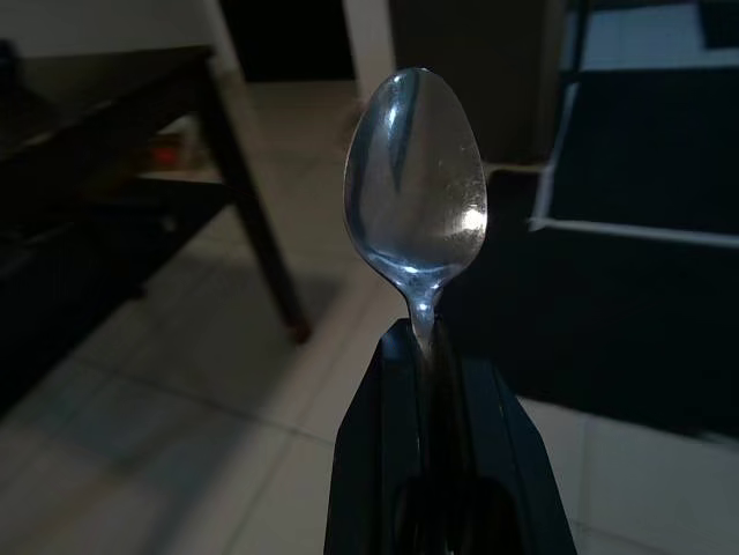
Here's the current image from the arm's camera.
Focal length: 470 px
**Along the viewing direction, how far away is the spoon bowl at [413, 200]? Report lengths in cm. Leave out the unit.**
12.3

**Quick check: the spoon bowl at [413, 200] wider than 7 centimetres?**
no

